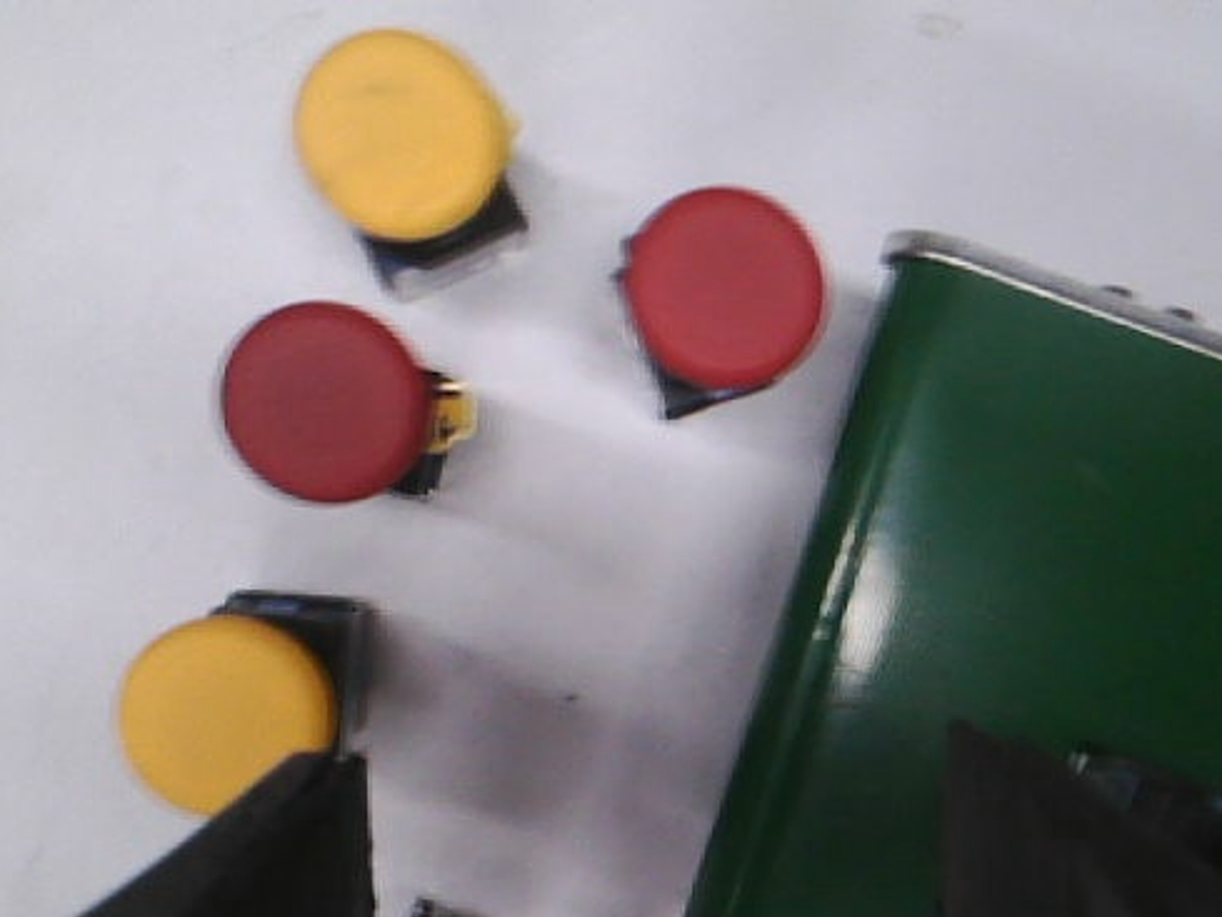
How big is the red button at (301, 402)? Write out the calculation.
Actual size ≈ 3.7 cm
Edge pixels: (223, 402), (431, 402)
Apparent size = 431 - 223 = 208 px
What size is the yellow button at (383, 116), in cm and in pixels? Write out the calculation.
Actual size ≈ 3.8 cm
Edge pixels: (324, 57), (478, 211)
Apparent size = √((478 - 324)² + (211 - 57)²) = 218 px
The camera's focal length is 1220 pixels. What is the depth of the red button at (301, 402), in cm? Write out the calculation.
Depth = focal length × actual size / apparent size = 1220 × 3.7 / 208 = 21.7 cm
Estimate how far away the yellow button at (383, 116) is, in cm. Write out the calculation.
Depth = focal length × actual size / apparent size = 1220 × 3.8 / 218 = 21.3 cm
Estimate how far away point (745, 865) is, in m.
0.238
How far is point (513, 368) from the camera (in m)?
0.300
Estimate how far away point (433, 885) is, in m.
0.302
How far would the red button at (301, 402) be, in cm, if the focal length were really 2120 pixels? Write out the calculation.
Depth = focal length × actual size / apparent size = 2120 × 3.7 / 208 = 37.7 cm
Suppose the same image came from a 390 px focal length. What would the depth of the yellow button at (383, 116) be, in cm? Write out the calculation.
Depth = focal length × actual size / apparent size = 390 × 3.8 / 218 = 6.8 cm
